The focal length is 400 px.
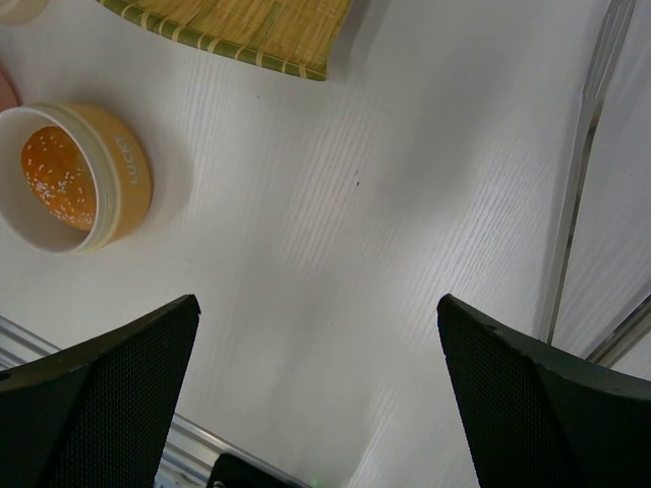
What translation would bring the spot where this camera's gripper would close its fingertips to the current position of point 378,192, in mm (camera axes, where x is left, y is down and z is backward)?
(-41, -59, -131)

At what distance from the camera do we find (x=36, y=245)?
0.306m

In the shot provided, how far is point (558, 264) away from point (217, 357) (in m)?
0.290

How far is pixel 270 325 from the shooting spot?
340mm

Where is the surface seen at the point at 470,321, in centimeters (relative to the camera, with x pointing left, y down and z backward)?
(-4.3, 2.2, -11.7)

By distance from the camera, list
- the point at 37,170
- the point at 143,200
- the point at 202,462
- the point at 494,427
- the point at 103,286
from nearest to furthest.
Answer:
the point at 494,427 → the point at 37,170 → the point at 143,200 → the point at 103,286 → the point at 202,462

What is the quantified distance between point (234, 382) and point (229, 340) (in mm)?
46

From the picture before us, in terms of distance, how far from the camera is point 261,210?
30.9 cm

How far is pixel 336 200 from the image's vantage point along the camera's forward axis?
0.291 meters

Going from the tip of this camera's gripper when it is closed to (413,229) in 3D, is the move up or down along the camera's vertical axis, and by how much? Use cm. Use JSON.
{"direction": "up", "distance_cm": 3.3}

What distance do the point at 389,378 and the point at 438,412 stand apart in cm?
4.8

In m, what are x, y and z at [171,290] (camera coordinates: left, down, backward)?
(0.138, 0.039, -0.357)

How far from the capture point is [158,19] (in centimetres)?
25.2

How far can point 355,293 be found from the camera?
0.309 meters

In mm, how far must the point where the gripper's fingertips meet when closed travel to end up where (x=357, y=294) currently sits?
163

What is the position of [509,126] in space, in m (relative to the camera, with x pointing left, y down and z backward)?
(-0.114, -0.075, -0.246)

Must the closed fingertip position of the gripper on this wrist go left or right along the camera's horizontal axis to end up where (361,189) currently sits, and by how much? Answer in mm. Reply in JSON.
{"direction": "right", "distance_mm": 29}

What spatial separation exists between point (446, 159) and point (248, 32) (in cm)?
14.9

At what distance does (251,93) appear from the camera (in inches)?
11.15

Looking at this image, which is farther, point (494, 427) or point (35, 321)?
point (35, 321)

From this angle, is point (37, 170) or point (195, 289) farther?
point (195, 289)

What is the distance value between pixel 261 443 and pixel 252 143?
0.284 metres

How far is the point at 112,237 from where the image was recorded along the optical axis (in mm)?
311

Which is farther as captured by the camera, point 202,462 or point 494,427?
point 202,462

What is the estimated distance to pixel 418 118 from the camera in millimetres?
259

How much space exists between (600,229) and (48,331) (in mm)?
510

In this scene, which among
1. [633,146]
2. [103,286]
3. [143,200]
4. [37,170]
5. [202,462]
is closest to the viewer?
[633,146]
